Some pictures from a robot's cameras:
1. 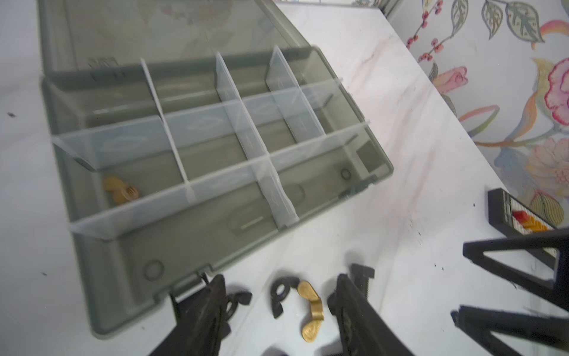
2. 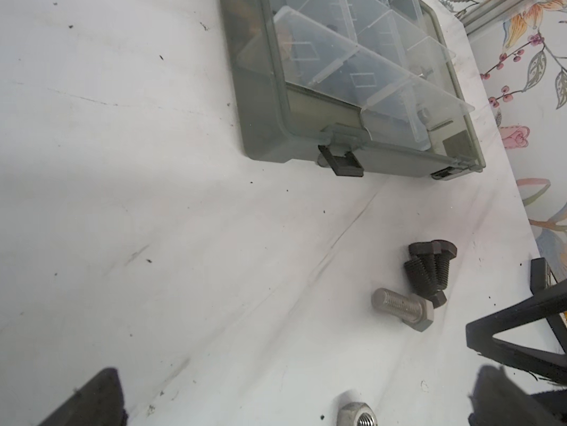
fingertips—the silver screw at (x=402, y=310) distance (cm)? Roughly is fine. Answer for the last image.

19

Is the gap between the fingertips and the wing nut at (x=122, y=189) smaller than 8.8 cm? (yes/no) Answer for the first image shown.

no

